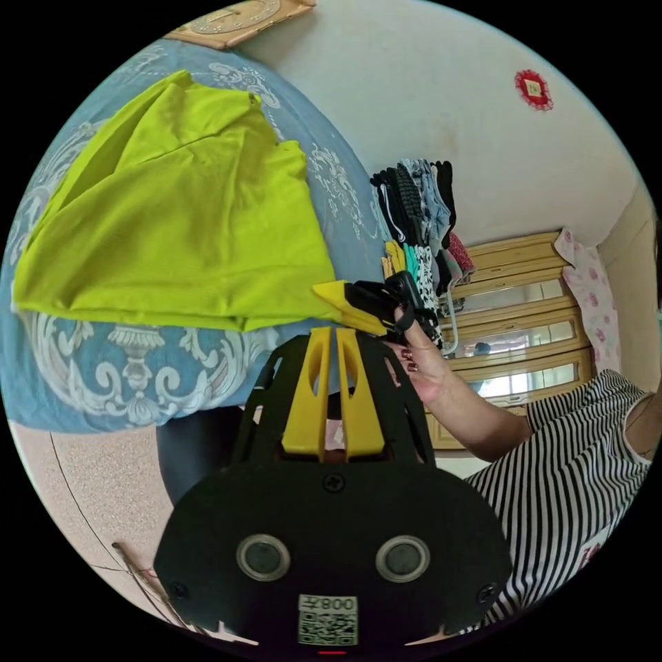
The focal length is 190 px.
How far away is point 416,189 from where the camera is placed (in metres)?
0.75

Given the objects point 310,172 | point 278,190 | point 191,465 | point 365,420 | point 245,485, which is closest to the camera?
point 245,485

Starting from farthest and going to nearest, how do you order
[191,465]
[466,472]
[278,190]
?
[466,472], [278,190], [191,465]

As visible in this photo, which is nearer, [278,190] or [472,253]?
[278,190]

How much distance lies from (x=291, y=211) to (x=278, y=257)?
0.09 m

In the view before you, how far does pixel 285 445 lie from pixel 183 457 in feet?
0.56

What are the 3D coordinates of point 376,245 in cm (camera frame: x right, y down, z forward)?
(16.6, -37.0, 72.6)

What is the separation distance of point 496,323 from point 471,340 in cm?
33.1

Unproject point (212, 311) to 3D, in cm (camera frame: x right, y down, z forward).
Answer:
(-11.5, -2.4, 16.0)

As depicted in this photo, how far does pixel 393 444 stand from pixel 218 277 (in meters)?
0.20

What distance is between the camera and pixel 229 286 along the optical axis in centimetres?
17.5

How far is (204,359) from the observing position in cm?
16.1

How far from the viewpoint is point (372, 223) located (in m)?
0.75

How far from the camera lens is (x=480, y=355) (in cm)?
163.3

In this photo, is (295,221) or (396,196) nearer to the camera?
(295,221)

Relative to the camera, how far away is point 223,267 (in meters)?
0.17

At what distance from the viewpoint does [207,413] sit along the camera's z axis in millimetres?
170

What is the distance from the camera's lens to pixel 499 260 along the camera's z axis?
1476 millimetres

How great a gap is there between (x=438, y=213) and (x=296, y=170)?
0.77m

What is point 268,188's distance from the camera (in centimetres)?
23.4

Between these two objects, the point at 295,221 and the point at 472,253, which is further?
the point at 472,253

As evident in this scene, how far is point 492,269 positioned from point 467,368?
1058 millimetres

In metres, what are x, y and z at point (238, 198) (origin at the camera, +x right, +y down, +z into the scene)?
(-0.120, -0.173, 0.187)
